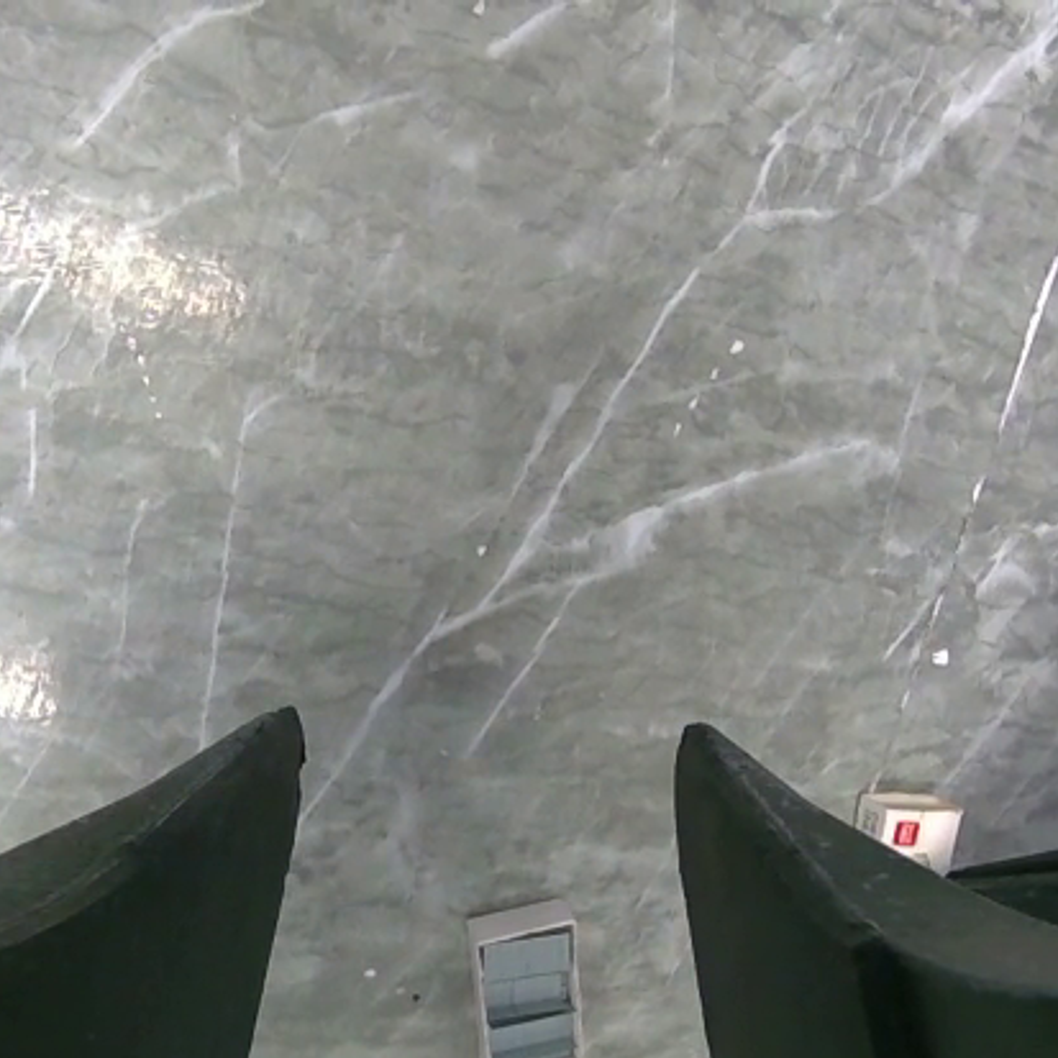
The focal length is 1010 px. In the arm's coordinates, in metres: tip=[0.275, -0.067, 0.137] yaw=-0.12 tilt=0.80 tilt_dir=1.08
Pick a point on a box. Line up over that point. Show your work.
Box: pixel (920, 826)
Spot straight below the gripper: (341, 619)
Gap right in the image ≈ 0.187 m
Gap up in the image ≈ -0.074 m
Image right, in the arm's axes = (cos(yaw), sin(yaw)) = (cos(-0.12), sin(-0.12)) = (0.993, -0.120)
Image up, in the arm's axes = (-sin(yaw), cos(yaw)) = (0.120, 0.993)
Move = gap right × image right + gap up × image up = 0.187 × (0.993, -0.120) + (-0.074) × (0.120, 0.993) = (0.177, -0.096) m
Target = tip + move = (0.275, -0.067) + (0.177, -0.096) = (0.452, -0.163) m
Length of the move = √(0.177² + (-0.096)²) = 0.201 m
Lined up already (within 0.02 m)? 0.201 ≥ 0.02, so no
